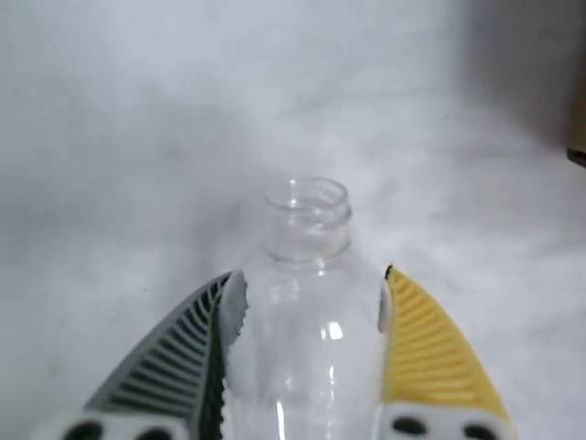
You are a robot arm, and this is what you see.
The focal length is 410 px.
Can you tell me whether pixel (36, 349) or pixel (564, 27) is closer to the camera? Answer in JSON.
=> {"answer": "pixel (564, 27)"}
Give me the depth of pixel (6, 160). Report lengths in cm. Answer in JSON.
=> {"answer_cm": 12.4}
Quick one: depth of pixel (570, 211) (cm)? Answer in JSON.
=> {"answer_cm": 13.5}
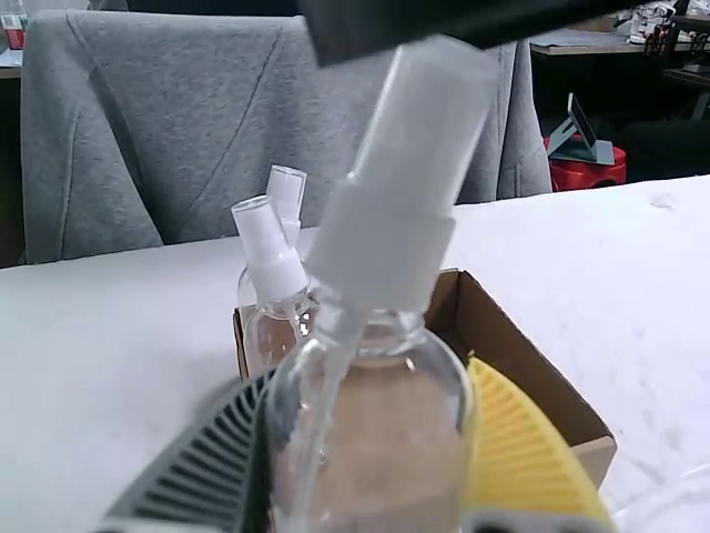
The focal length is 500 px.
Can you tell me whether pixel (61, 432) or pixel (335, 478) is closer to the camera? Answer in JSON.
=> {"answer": "pixel (335, 478)"}
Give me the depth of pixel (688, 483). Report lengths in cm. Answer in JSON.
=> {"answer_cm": 26.8}
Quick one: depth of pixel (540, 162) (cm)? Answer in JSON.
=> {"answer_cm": 56.9}
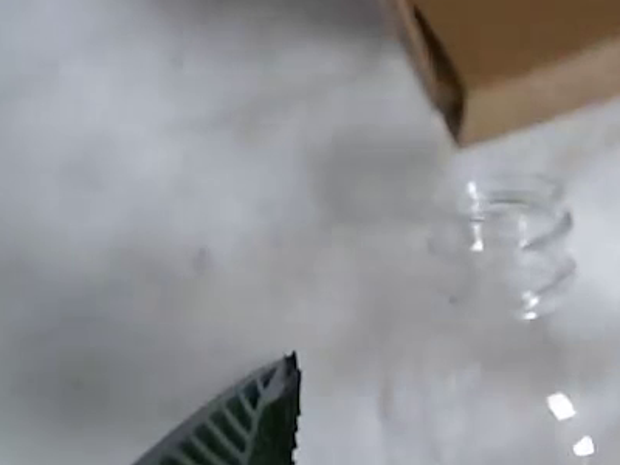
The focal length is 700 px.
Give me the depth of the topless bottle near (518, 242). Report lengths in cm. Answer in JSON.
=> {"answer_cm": 12.0}
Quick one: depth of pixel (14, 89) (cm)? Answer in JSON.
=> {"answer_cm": 11.4}
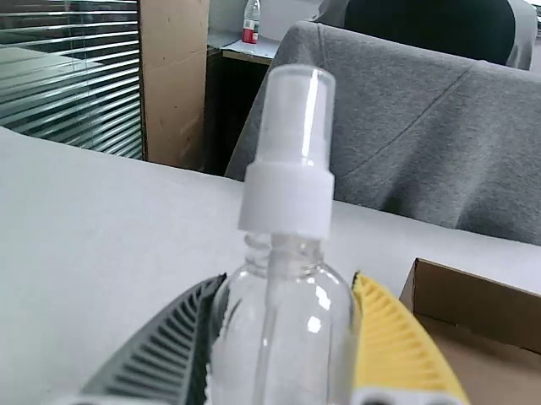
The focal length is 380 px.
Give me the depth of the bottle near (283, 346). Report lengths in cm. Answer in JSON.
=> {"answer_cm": 9.0}
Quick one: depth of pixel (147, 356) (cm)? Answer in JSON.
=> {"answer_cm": 8.3}
